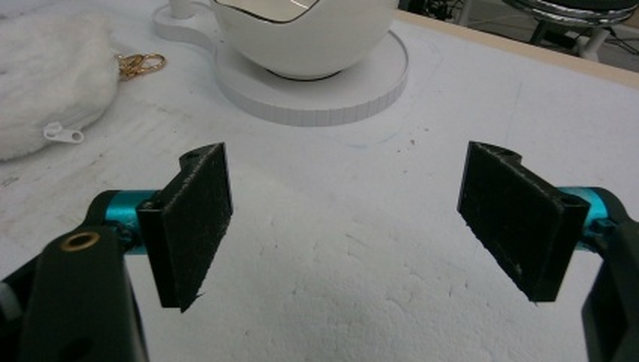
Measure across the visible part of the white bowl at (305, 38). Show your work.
True span ≈ 10.8 cm
Edge pixels: (226, 39), (380, 39)
Span in the image = 380 − 226 = 154 px
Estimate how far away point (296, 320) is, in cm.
15.1
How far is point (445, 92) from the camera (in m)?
0.27
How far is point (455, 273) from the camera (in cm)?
16.8
